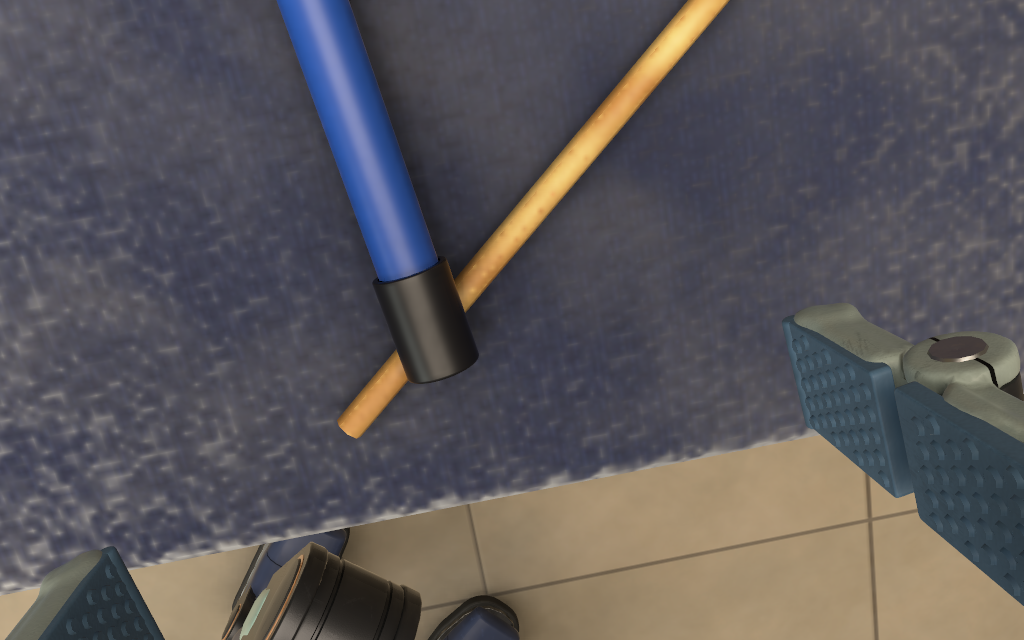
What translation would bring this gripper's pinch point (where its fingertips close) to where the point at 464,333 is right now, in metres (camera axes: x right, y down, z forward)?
(-0.003, -0.029, 0.045)

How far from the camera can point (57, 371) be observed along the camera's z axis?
22.4 centimetres

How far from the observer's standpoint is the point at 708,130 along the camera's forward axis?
0.724 ft

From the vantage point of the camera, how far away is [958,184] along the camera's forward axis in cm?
23.0

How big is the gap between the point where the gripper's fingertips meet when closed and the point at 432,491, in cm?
7.7

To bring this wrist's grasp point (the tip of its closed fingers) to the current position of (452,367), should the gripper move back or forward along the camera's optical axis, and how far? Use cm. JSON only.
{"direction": "forward", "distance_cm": 4.3}

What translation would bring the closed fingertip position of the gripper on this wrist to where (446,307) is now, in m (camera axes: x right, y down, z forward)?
(-0.007, -0.036, 0.041)

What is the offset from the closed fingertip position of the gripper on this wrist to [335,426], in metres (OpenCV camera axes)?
(-0.040, -0.003, 0.066)

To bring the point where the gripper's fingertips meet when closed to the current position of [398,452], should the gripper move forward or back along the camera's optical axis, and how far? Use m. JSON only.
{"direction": "forward", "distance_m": 0.069}

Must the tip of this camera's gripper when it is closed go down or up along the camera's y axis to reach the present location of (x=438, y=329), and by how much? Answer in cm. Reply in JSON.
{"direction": "up", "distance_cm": 3.0}

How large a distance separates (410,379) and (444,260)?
0.032 meters

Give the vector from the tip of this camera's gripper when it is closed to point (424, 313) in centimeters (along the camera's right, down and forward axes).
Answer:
(-1.3, -3.4, 3.8)

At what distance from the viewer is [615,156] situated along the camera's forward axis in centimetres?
22.1

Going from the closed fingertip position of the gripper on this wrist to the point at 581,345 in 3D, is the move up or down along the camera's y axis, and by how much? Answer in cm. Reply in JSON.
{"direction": "up", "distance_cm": 2.6}

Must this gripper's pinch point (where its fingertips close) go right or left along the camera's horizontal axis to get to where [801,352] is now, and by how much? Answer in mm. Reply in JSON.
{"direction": "right", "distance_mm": 65}

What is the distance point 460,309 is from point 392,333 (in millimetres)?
18

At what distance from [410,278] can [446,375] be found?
0.087 feet

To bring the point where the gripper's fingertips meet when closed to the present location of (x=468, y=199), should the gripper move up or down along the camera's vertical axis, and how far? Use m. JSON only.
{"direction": "up", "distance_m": 0.065}

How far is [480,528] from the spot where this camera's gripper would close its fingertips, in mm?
889

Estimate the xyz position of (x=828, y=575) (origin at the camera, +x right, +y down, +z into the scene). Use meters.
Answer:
(0.412, 0.333, 1.089)
